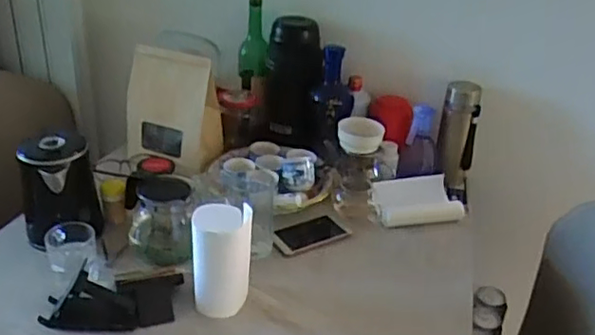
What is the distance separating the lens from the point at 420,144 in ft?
4.018

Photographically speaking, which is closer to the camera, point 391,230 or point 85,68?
point 391,230

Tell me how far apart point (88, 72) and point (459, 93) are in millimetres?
872

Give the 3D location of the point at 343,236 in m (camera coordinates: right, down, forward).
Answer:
(0.079, 0.121, 1.066)

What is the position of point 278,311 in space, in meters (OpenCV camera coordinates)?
(-0.028, 0.210, 0.891)

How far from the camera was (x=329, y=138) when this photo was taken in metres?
1.175

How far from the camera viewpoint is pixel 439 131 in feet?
3.822

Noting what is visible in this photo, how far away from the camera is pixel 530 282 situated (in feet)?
3.744

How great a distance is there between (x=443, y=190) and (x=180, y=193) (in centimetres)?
51.7

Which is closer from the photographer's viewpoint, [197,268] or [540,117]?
[197,268]

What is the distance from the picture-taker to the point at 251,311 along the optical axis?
87.8 centimetres

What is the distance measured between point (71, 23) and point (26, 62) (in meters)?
0.203

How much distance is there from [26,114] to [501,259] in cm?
101.1

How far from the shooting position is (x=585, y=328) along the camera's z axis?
1134 millimetres

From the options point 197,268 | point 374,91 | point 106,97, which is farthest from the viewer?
point 106,97

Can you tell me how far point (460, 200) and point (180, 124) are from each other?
56.5 cm

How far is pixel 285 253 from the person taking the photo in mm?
1033

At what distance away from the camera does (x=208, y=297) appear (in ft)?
2.832

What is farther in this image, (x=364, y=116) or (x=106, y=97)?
(x=106, y=97)

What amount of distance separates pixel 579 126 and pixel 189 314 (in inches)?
38.53

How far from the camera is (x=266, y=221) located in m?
1.031

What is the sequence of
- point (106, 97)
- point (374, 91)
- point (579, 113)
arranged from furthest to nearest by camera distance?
point (106, 97)
point (579, 113)
point (374, 91)

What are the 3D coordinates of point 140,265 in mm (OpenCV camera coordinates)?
(-247, 154, 959)
